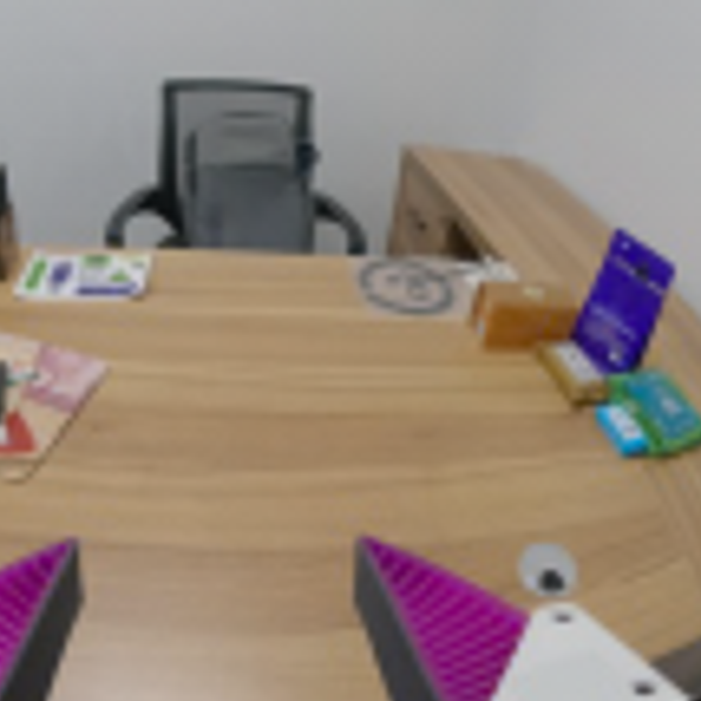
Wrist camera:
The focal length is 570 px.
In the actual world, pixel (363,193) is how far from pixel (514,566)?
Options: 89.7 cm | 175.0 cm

175.0 cm

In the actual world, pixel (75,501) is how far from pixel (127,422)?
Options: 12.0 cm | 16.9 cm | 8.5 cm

12.0 cm

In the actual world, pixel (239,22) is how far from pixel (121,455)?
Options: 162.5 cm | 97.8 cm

162.5 cm

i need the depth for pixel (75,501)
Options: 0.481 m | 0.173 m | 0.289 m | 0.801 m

0.481 m

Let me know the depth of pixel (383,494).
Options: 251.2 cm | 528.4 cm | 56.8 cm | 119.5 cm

56.8 cm

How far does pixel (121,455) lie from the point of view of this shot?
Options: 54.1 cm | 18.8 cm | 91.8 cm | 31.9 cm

54.1 cm

